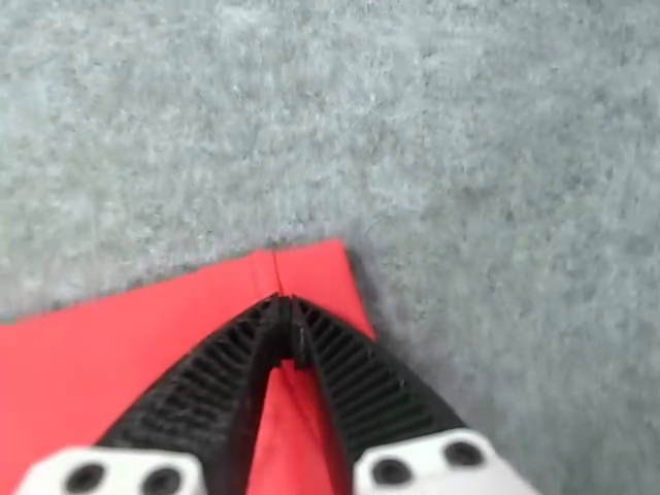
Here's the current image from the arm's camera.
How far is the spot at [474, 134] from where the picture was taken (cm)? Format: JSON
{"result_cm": 14.1}

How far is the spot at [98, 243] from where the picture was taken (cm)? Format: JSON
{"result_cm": 14.4}

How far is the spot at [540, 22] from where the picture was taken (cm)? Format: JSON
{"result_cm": 14.1}

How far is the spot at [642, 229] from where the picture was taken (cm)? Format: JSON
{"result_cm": 14.1}

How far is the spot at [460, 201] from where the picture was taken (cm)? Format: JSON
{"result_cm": 14.1}

